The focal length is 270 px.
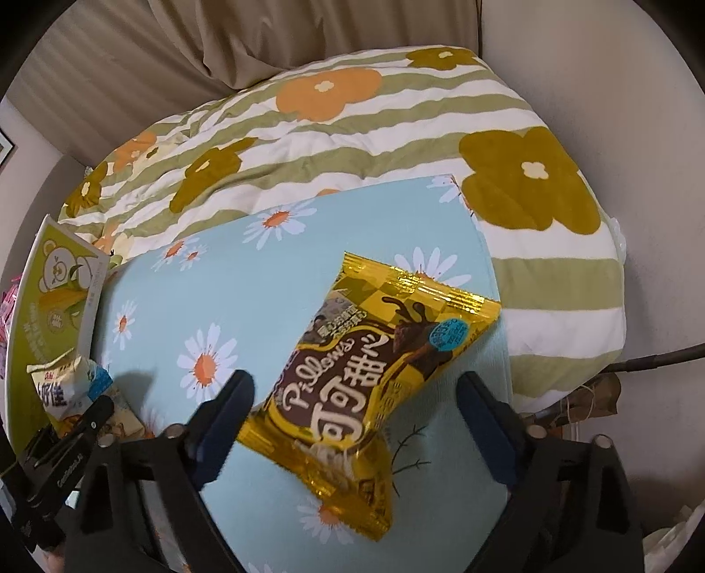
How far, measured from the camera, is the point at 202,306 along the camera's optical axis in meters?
0.171

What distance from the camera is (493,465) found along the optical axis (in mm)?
67

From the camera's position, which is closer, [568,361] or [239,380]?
[239,380]

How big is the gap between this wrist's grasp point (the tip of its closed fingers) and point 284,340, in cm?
4.4

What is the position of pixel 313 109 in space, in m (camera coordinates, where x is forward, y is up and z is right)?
(0.504, 0.435, -0.090)

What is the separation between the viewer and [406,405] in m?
0.117

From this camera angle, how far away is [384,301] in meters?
0.116

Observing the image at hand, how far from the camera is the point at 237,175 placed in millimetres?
465

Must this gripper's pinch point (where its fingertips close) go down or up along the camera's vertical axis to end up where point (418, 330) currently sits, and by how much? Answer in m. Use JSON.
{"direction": "up", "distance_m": 0.024}

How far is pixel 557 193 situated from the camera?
291mm

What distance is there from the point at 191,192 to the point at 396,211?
21.56 inches

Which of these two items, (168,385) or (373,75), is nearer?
(168,385)

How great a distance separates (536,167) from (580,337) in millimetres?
262

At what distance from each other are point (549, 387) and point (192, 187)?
2.552ft

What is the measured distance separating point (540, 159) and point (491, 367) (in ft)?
1.329

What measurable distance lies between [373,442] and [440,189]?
0.515 ft

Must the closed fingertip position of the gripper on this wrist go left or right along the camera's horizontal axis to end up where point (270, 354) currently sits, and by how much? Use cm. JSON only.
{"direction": "left", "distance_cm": 4.7}

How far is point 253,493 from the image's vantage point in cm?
11.8

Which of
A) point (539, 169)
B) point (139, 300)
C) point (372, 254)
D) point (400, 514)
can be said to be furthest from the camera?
point (539, 169)

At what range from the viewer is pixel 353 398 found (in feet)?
0.258

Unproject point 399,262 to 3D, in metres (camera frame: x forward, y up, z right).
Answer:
(0.146, 0.020, 0.026)

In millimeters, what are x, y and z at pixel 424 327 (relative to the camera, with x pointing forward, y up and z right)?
(102, -11, 28)

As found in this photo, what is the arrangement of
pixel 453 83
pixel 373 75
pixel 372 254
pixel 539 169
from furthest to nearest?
pixel 373 75
pixel 453 83
pixel 539 169
pixel 372 254

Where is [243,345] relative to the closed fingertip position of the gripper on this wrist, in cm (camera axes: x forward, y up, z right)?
(2.2, 0.9, -6.6)

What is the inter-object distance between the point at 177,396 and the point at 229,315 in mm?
73

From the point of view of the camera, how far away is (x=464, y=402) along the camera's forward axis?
94 millimetres

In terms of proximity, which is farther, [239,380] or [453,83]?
[453,83]
